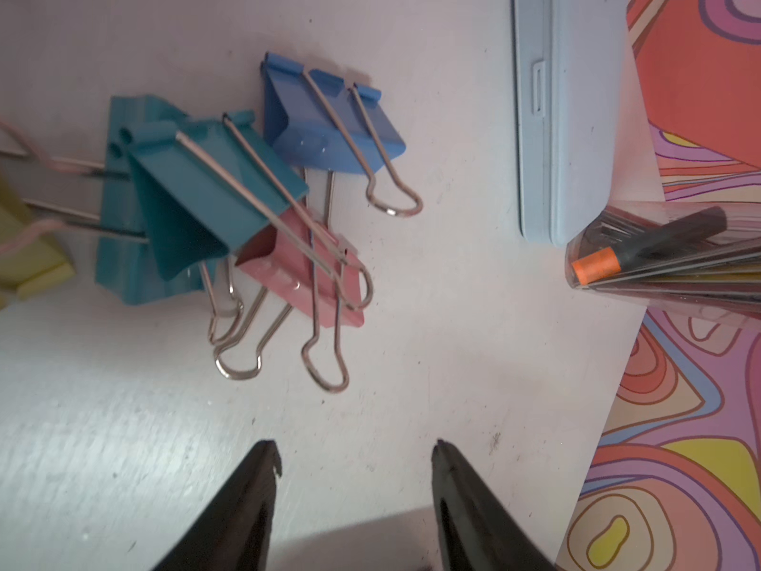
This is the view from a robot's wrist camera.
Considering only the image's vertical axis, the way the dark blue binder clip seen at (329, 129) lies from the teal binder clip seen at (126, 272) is up.
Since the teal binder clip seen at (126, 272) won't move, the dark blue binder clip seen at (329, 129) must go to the left in the image to meet it.
